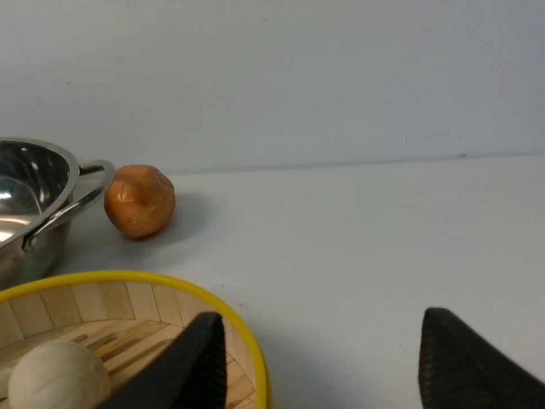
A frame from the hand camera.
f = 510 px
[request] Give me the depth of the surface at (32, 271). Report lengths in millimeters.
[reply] About 403 millimeters
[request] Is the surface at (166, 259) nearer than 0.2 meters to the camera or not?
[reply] No
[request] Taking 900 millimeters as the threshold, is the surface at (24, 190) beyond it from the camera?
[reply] No
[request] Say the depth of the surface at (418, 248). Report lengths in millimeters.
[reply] About 433 millimeters
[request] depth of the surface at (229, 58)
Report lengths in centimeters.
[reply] About 53.3 centimeters
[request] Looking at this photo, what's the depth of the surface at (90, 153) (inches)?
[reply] About 23.8 inches
